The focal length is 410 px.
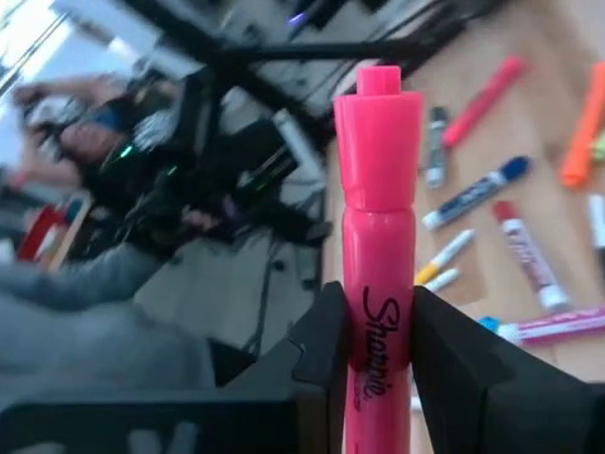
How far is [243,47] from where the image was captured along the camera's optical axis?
0.62m

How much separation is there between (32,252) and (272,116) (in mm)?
2625

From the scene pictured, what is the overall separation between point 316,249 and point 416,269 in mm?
213

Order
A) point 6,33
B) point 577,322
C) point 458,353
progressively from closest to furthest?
1. point 458,353
2. point 577,322
3. point 6,33

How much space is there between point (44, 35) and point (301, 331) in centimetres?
534.2

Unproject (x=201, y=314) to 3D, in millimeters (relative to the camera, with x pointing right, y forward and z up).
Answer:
(-708, 2951, -618)

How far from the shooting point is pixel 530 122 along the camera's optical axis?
40.3cm

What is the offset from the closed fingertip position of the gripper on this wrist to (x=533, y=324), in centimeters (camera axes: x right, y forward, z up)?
(15.8, 19.2, -5.6)

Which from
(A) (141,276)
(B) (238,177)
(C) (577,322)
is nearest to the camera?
(C) (577,322)

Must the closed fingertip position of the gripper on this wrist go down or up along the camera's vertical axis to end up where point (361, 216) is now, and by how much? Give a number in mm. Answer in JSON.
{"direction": "up", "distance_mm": 21}

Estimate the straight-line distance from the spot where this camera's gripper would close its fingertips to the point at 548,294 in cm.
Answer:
25.7

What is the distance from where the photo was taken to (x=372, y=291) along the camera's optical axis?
0.285 feet

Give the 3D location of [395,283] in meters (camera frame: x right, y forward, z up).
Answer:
(0.020, 0.086, -0.012)

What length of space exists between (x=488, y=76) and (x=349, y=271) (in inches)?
19.26

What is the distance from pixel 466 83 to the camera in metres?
0.51

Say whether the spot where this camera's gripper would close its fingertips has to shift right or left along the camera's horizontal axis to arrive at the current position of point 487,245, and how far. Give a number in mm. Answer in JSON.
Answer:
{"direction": "right", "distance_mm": 159}

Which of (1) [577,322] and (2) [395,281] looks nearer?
(2) [395,281]

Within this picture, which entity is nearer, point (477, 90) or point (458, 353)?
point (458, 353)

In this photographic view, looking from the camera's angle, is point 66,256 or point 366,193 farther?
point 66,256

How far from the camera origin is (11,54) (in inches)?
171.73

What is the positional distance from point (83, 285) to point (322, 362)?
82.9 centimetres

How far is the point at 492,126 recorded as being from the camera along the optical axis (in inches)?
17.43

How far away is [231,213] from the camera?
0.86 metres

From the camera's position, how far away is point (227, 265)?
296.8 centimetres

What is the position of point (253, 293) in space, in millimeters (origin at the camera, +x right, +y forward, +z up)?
(-284, 2482, -396)

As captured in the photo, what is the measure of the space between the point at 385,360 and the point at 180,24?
63.2cm

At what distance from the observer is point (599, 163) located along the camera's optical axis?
1.067ft
